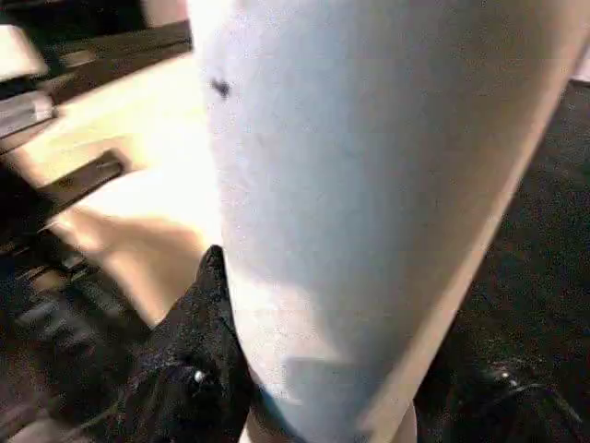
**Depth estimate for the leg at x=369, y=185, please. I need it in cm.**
4.2

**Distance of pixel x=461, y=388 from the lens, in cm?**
6.9

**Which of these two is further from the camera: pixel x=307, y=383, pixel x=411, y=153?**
pixel x=307, y=383

